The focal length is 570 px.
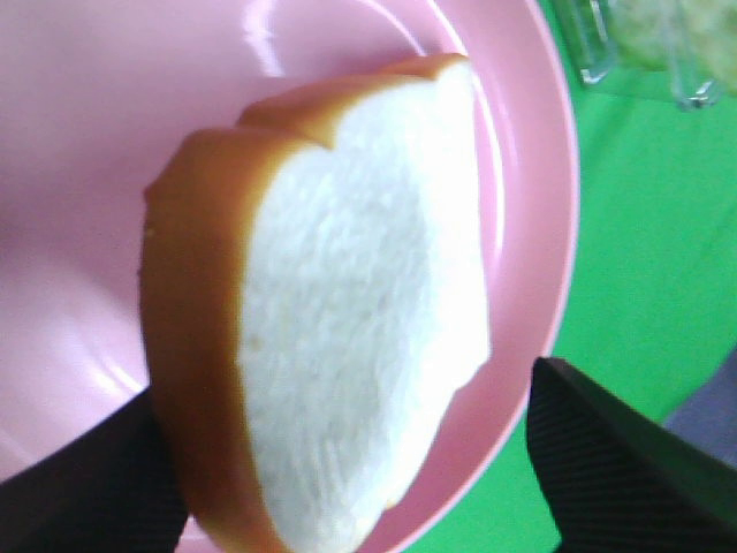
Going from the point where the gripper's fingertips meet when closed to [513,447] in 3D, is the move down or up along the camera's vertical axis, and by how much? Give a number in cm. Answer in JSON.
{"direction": "down", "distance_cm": 6.0}

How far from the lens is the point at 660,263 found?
1.013ft

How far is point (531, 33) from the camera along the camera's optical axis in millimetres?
178

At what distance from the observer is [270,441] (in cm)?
9.0

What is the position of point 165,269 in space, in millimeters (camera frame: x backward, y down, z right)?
(-84, 3, -30)

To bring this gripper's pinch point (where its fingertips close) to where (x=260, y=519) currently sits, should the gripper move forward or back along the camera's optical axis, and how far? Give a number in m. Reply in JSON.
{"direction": "back", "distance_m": 0.029}

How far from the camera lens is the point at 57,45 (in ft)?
0.407

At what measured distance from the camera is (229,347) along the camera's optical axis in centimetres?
8.1

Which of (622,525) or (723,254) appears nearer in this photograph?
(622,525)

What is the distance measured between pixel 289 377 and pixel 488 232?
13.7 centimetres

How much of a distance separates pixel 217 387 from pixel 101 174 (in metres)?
0.077

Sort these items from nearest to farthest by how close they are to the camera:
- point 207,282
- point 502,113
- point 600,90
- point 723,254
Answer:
point 207,282 < point 502,113 < point 600,90 < point 723,254

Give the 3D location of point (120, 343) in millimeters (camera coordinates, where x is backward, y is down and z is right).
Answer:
(-144, 23, -62)

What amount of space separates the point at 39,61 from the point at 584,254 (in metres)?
0.230

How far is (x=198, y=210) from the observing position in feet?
0.271

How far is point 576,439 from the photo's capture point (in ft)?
0.321

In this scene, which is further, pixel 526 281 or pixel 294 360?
pixel 526 281

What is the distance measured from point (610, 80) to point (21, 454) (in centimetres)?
25.0

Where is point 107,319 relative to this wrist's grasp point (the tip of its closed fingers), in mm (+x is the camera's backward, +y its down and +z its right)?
(-21, -15, -64)

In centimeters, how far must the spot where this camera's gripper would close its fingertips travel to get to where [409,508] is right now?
9.8

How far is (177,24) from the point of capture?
0.138m

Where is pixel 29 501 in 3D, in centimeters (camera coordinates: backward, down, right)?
(-7.0, 3.1, -4.1)

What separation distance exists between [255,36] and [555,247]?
0.128 m

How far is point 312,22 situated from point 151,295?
0.334 feet

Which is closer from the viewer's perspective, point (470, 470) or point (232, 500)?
point (232, 500)

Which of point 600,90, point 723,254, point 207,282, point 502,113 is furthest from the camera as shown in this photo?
point 723,254

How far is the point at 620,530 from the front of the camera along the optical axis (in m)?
0.084
